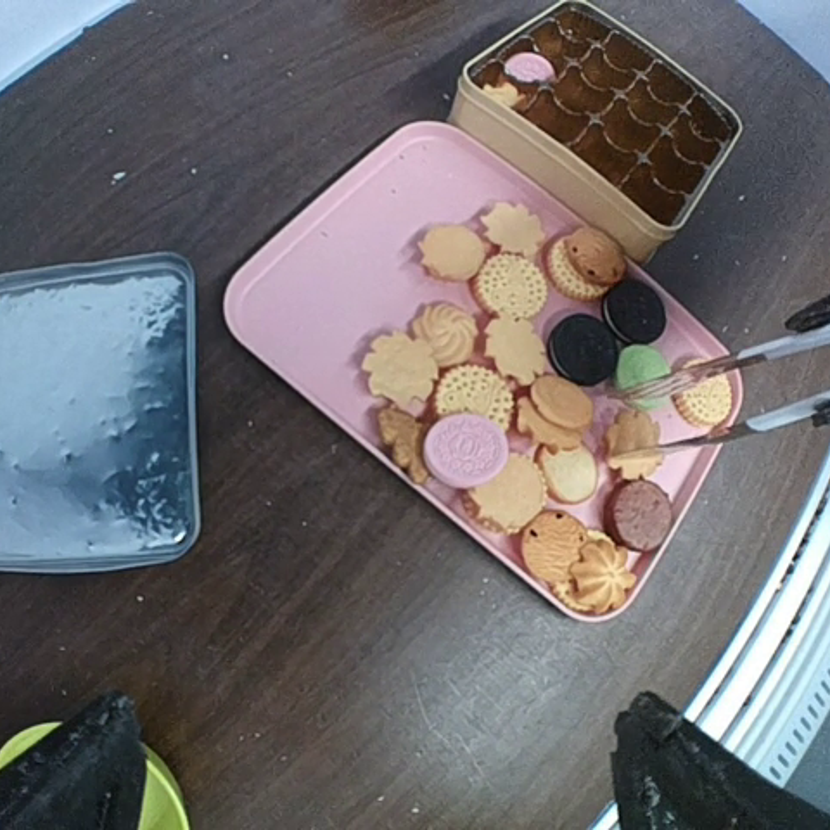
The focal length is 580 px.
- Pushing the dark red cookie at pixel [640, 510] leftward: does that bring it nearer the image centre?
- yes
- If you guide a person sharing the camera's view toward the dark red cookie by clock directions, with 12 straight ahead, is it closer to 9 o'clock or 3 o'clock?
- 3 o'clock
